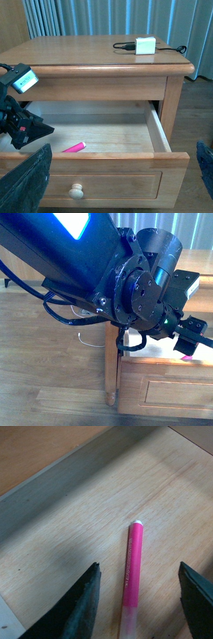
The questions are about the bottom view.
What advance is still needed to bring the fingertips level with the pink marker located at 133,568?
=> That'd be 7.4 centimeters.
